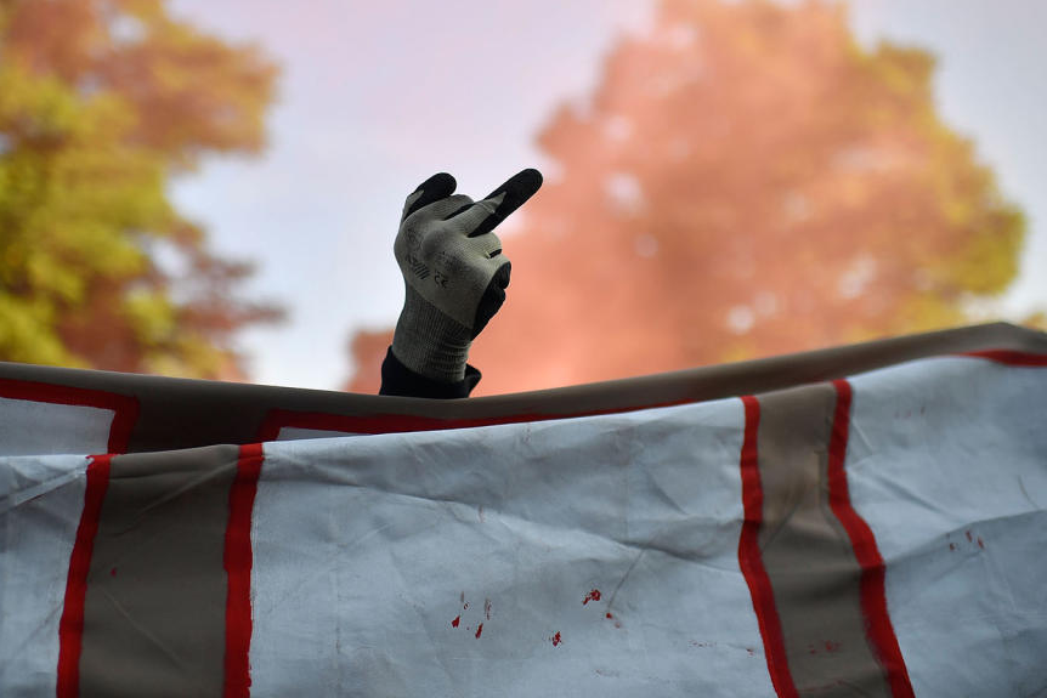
the work glove located at x=452, y=271 breadth ... 95 millimeters
Euclidean distance the black sleeve located at x=423, y=384 to the glove cuff located at x=430, y=340 ... 38 millimeters
grip width for the glove cuff ... 81 millimeters
measured depth of the black sleeve ... 843 millimeters
camera depth of the work glove located at x=452, y=271 ... 814 millimeters
